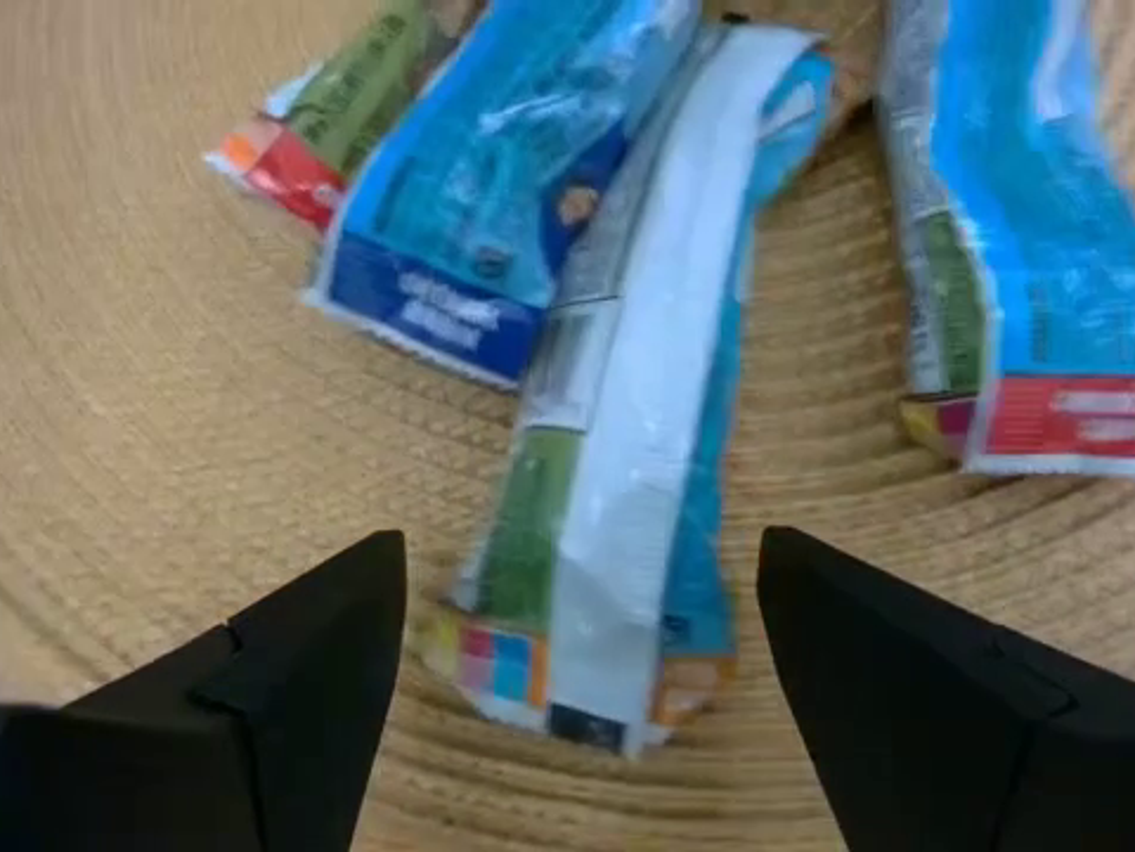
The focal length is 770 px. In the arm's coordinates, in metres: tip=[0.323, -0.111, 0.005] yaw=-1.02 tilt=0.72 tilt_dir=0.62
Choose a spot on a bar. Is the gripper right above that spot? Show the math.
Bar: at (620, 450)
Spot straight below the gripper: (589, 567)
Offset right in the picture ≈ 0.004 m
Offset up in the picture ≈ 0.012 m
Picture right, in the arm's axes = (cos(yaw), sin(yaw)) = (cos(-1.02), sin(-1.02)) = (0.523, -0.852)
Picture up, in the arm's axes = (-sin(yaw), cos(yaw)) = (0.852, 0.523)
Move = offset right × picture right + offset up × picture up = 0.004 × (0.523, -0.852) + 0.012 × (0.852, 0.523) = (0.012, 0.003) m
New position = tip + move = (0.323, -0.111) + (0.012, 0.003) = (0.335, -0.108) m
Distance to move = √(0.012² + 0.003²) = 0.012 m
Lined up (within 0.02 m)? 0.012 < 0.02, so yes
